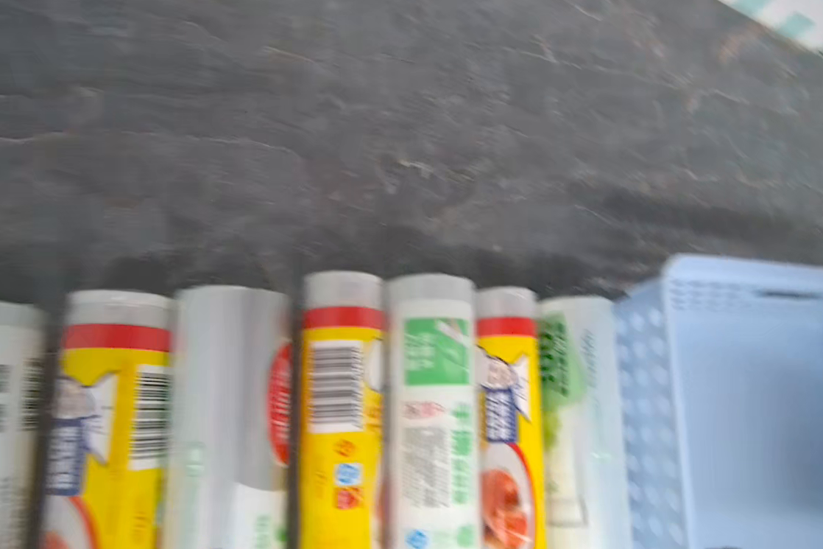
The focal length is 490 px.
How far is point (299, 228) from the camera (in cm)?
27.6
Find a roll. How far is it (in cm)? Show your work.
Position in the image: (435, 502)
Endpoints: (389, 516), (480, 516)
Size in pixels = 480 − 389 = 91 px
Real size ≈ 4.3 cm
Depth = focal length × real size ÷ size in pixels = 490 × 4.3 ÷ 91 = 23.2 cm
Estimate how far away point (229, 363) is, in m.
0.21
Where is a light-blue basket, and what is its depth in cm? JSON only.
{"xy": [798, 432], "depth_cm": 37.8}
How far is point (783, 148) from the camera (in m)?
0.44
